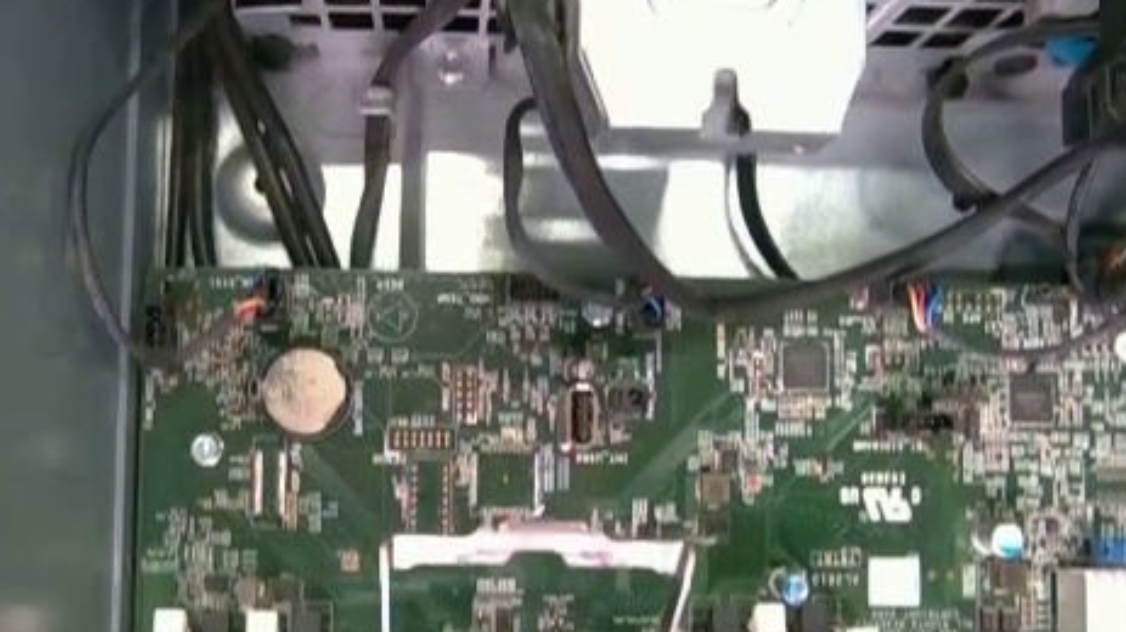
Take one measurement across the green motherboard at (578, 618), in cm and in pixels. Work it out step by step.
Actual span ~ 22.6 cm
Endpoints: (138, 609), (1057, 628)
Span in the image = sqrt((1057 - 138)**2 + (628 - 609)**2) = 919 px
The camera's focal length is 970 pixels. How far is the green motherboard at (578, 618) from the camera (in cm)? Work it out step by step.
Depth = focal length * actual span / span in the image = 970 * 22.6 / 919 = 23.9 cm
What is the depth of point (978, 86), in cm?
26.1
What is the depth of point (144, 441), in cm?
23.2
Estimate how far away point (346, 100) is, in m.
0.254
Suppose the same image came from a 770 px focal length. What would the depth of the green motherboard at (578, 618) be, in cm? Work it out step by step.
Depth = focal length * actual span / span in the image = 770 * 22.6 / 919 = 18.9 cm
